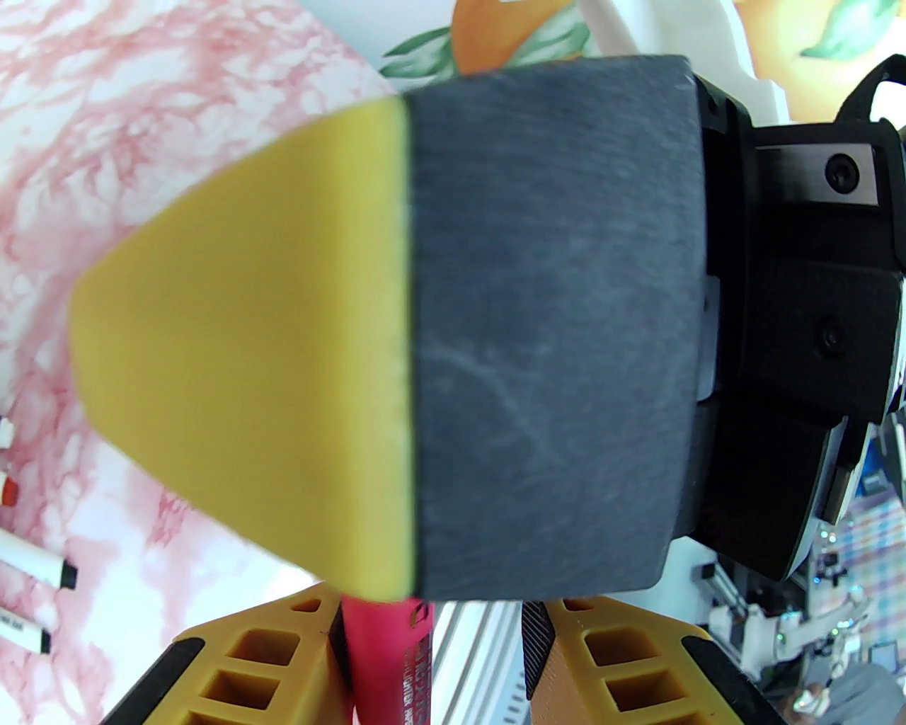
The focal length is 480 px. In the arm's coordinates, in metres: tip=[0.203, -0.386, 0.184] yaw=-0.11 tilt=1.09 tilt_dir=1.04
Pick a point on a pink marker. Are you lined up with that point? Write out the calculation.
Pink marker: at (388, 638)
Where the gripper would land if lowered vertically: (205, 572)
Gap right in the image ≈ -0.020 m (measured parallel to the ground, though from here the point appears right of the landing spot)
Gap up in the image ≈ -0.009 m
Image right, in the arm's axes = (cos(yaw), sin(yaw)) = (cos(-0.11), sin(-0.11)) = (0.994, -0.110)
Image up, in the arm's axes = (-sin(yaw), cos(yaw)) = (0.110, 0.994)
Move = gap right × image right + gap up × image up = -0.020 × (0.994, -0.110) + (-0.009) × (0.110, 0.994) = (-0.021, -0.007) m
Target = tip + move = (0.203, -0.386) + (-0.021, -0.007) = (0.182, -0.393) m
Length of the move = √((-0.021)² + (-0.007)²) = 0.022 m
Lined up (within 0.02 m)? 0.022 ≥ 0.02, so no
